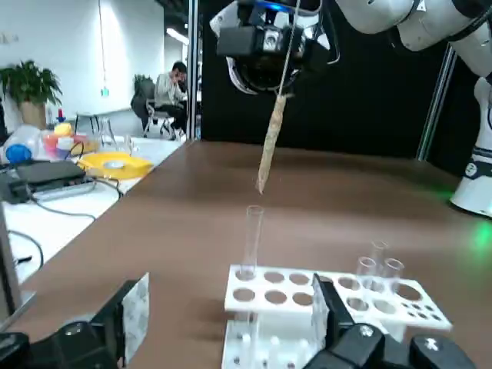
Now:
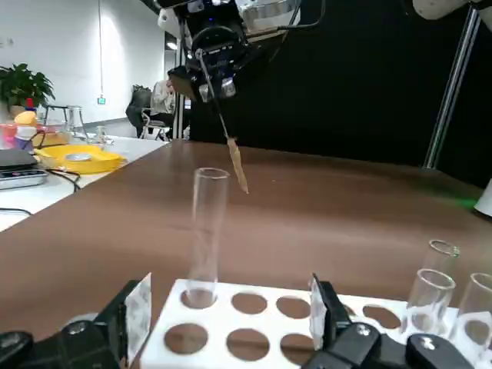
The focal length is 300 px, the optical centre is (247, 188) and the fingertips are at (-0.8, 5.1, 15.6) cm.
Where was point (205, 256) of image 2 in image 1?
[250, 251]
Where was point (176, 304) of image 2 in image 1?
[234, 278]
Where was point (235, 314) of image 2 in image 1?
[267, 283]
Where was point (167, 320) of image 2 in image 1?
[231, 287]
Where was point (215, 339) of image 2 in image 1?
[258, 295]
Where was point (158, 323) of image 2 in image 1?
[227, 289]
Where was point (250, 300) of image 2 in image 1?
[273, 275]
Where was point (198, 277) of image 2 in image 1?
[247, 263]
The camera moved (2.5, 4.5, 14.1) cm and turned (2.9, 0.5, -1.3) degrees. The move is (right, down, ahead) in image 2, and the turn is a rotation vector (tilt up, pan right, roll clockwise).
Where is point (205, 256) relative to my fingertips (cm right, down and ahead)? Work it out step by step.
Match in image 1: (250, 251)
Lens distortion: small
With the camera's turn undone = (250, 251) rotated by (-2.9, -0.5, 1.3) degrees = (246, 267)
Parallax in x = 246 - 205 = 41 px
Pixels from centre = 246 - 247 = -1 px
Depth = (focal length * move right - pixels from centre * move ahead) / parallax = (300 * 2.5 - (-1) * 14.1) / 41 = (750 - (-14.1)) / 41 = 764.1 / 41 = 18.6 cm
Right of the camera = (x - centre x) * depth / focal length = (205 - 247) * 18.6 / 300 = -2.6 cm
Down from the camera = (y - centre y) * depth / focal length = (256 - 188) * 18.6 / 300 = 4.2 cm
From the fingertips = (right, down, depth) - fingertips = (-2.6, 4.2, 18.6) - (-0.8, 5.1, 15.6) = (-1.8, -0.9, 3.0) cm
Between the fingers? no
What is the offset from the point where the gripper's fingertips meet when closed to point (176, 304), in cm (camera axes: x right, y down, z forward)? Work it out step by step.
Match in image 1: (234, 278)
Lens distortion: small
With the camera's turn undone = (234, 278) rotated by (-2.9, -0.5, 1.3) degrees = (229, 295)
Parallax in x = 229 - 176 = 53 px
Pixels from centre = 229 - 247 = -18 px
Depth = (focal length * move right - pixels from centre * move ahead) / parallax = (300 * 2.5 - (-18) * 14.1) / 53 = (750 - (-253.8)) / 53 = 1003.8 / 53 = 18.9 cm
Right of the camera = (x - centre x) * depth / focal length = (176 - 247) * 18.9 / 300 = -4.5 cm
Down from the camera = (y - centre y) * depth / focal length = (304 - 188) * 18.9 / 300 = 7.3 cm
From the fingertips = (right, down, depth) - fingertips = (-4.5, 7.3, 18.9) - (-0.8, 5.1, 15.6) = (-3.7, 2.2, 3.3) cm
Between the fingers? no
